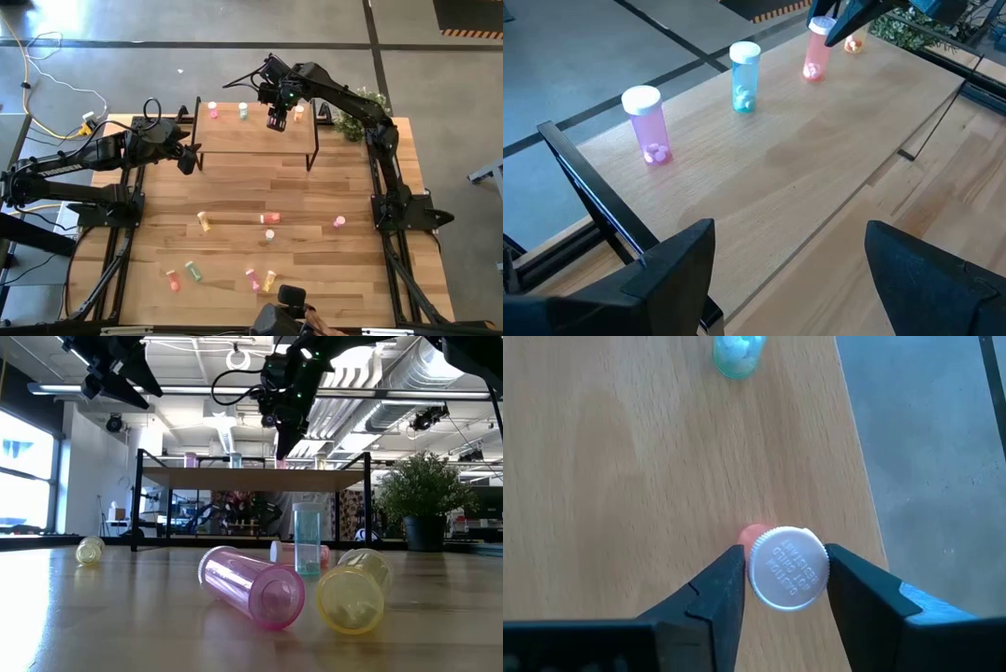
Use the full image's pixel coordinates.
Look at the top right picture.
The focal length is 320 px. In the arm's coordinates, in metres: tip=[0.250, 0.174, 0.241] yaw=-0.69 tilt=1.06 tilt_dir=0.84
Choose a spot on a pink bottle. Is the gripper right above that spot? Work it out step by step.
Pink bottle: pixel (648, 124)
Spot straight below the gripper: (772, 328)
Gap right in the picture ≈ -0.095 m
Gap up in the picture ≈ 0.126 m
Picture right, in the arm's axes = (cos(yaw), sin(yaw)) = (cos(-0.69), sin(-0.69)) = (0.771, -0.637)
Picture up, in the arm's axes = (-sin(yaw), cos(yaw)) = (0.637, 0.771)
Move = gap right × picture right + gap up × picture up = -0.095 × (0.771, -0.637) + 0.126 × (0.637, 0.771) = (0.007, 0.158) m
Target = tip + move = (0.250, 0.174) + (0.007, 0.158) = (0.257, 0.332) m
Length of the move = √(0.007² + 0.158²) = 0.158 m
Lined up (within 0.02 m)? 0.158 ≥ 0.02, so no
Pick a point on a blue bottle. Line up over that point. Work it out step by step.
Blue bottle: pixel (744, 76)
Spot straight below the gripper: (772, 328)
Gap right in the picture ≈ -0.028 m
Gap up in the picture ≈ 0.202 m
Picture right, in the arm's axes = (cos(yaw), sin(yaw)) = (cos(-0.69), sin(-0.69)) = (0.771, -0.637)
Picture up, in the arm's axes = (-sin(yaw), cos(yaw)) = (0.637, 0.771)
Move = gap right × picture right + gap up × picture up = -0.028 × (0.771, -0.637) + 0.202 × (0.637, 0.771) = (0.107, 0.174) m
Target = tip + move = (0.250, 0.174) + (0.107, 0.174) = (0.357, 0.348) m
Length of the move = √(0.107² + 0.174²) = 0.204 m
Lined up to begin with (within 0.02 m)? 0.204 ≥ 0.02, so no
